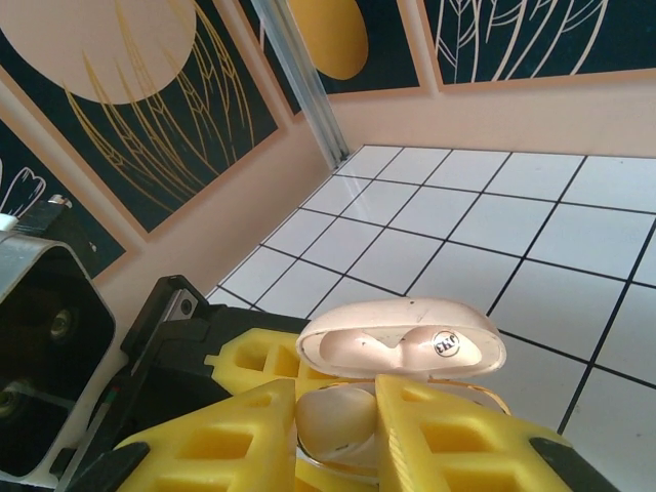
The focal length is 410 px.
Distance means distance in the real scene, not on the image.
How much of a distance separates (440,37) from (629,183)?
305mm

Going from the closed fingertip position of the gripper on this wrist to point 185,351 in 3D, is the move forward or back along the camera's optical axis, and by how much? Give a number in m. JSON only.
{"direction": "forward", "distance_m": 0.036}

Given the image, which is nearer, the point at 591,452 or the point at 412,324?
the point at 412,324

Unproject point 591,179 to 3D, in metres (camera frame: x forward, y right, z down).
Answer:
(0.497, 0.328, -0.087)

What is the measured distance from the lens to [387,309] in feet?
0.329

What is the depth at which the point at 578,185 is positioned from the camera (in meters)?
0.500

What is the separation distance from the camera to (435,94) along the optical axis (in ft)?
2.050

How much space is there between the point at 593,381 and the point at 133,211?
62.0 cm

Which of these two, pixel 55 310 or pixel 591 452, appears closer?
pixel 55 310

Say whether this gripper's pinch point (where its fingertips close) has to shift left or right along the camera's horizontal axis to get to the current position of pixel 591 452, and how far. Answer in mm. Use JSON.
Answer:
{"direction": "right", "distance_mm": 194}

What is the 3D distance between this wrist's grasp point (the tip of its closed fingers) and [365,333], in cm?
1.9

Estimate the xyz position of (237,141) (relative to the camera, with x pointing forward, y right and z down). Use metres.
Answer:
(0.717, -0.160, -0.192)

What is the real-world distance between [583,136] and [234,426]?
0.596 meters

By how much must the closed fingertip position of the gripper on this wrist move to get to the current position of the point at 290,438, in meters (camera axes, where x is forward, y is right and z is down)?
(-0.013, -0.009, 0.003)

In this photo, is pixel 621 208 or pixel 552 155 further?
pixel 552 155

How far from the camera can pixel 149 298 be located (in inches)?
6.11

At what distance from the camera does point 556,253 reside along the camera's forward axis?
1.443 feet

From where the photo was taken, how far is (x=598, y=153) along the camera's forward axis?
52.2 centimetres

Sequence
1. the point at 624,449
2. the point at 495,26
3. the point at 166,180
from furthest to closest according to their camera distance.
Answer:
the point at 166,180 > the point at 495,26 > the point at 624,449

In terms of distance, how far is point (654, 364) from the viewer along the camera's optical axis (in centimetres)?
32.4

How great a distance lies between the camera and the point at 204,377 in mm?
122

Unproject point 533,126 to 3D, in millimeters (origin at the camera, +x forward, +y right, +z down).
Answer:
(554, 284, -171)

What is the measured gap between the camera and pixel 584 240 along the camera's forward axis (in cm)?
43.7

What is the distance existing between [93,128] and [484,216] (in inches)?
21.65

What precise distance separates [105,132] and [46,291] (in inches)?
22.91

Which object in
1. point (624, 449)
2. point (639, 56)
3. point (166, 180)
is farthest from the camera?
point (166, 180)

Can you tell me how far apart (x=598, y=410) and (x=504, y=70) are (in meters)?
0.421
